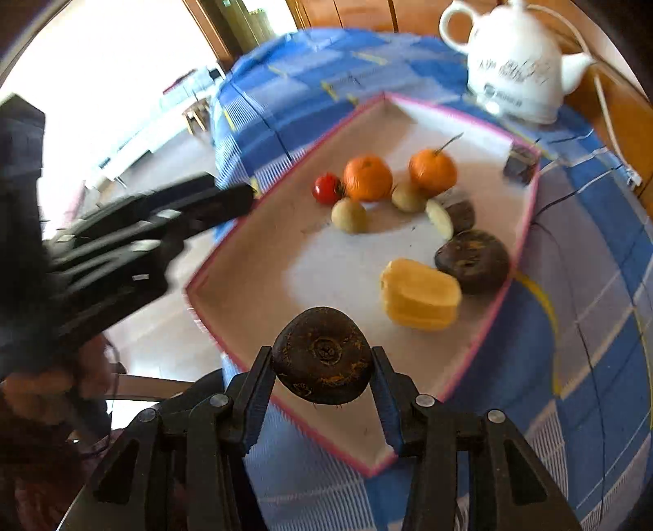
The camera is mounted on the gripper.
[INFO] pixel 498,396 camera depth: 10.5 centimeters
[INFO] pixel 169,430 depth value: 6.0 centimeters
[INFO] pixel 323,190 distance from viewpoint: 19.0 centimeters
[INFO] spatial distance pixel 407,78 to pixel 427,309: 36.6 centimeters
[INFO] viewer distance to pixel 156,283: 6.9 centimeters
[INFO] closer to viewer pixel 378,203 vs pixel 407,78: pixel 378,203
